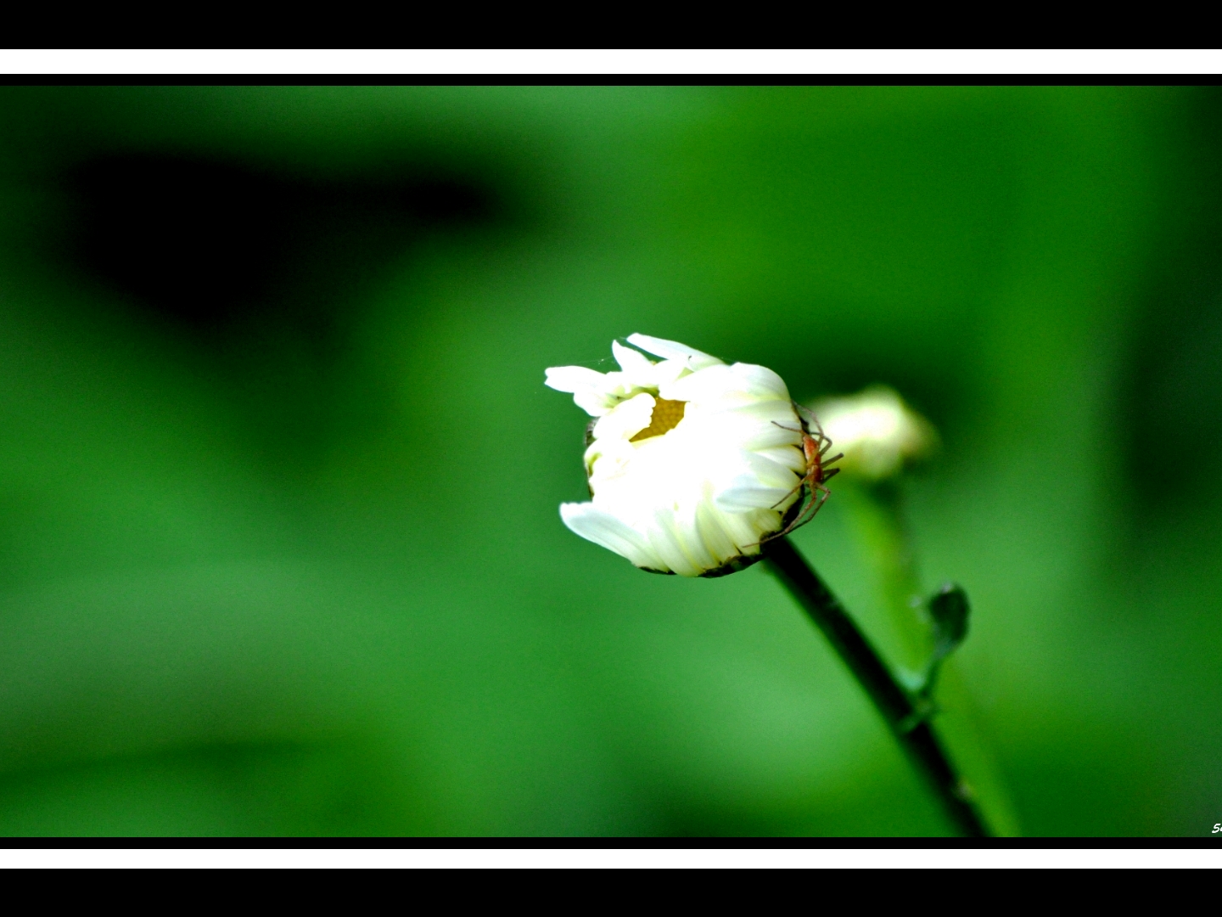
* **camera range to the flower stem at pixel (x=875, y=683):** 104 mm
